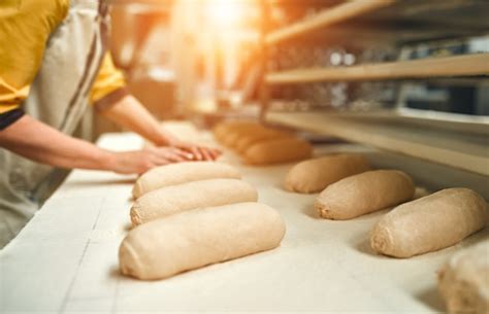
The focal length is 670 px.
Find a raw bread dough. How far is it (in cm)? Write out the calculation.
Position in the image: (199, 240)
Edges: (119, 258), (282, 219)
Apparent size = √((282 − 119)² + (258 − 219)²) = 168 px
Real size ≈ 25.0 cm
Depth = focal length × real size / apparent size = 670 × 25.0 / 168 = 99.7 cm
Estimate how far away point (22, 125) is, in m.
1.260
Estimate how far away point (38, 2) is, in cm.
122.2
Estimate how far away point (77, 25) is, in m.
1.457
